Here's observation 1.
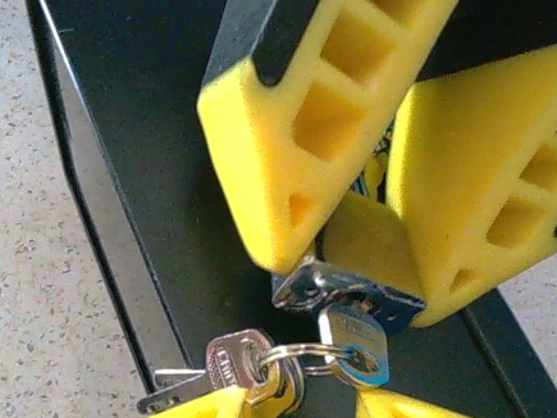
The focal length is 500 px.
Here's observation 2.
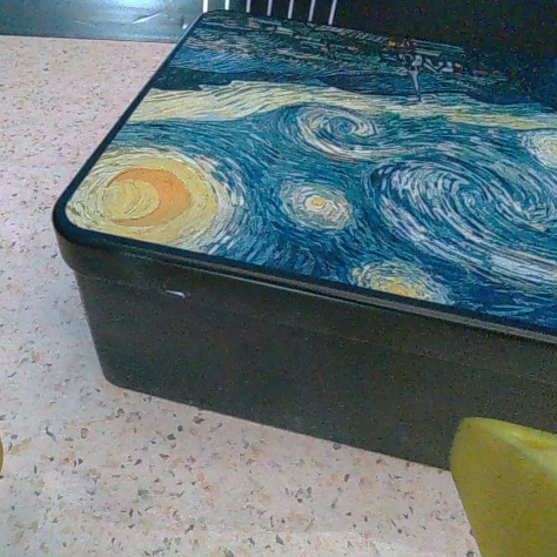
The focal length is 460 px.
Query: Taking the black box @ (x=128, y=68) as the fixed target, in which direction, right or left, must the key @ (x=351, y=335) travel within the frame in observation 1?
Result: left
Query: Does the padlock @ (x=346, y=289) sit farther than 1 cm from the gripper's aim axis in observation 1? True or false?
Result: True.
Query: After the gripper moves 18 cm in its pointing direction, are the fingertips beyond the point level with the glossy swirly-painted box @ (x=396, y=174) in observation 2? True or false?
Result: True.
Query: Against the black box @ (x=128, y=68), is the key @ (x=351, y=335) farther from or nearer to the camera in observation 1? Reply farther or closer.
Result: closer
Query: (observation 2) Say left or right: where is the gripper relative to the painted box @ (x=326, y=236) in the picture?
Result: left
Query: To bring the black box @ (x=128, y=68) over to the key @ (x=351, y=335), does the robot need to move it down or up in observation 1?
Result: down
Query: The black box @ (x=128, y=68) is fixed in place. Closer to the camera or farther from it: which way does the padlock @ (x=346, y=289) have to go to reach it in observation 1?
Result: farther
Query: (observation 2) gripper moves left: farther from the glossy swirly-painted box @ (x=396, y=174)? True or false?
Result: True.
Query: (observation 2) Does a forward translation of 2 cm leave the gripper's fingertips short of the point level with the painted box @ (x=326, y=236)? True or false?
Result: True.
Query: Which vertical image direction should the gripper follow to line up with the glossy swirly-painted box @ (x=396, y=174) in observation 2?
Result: up
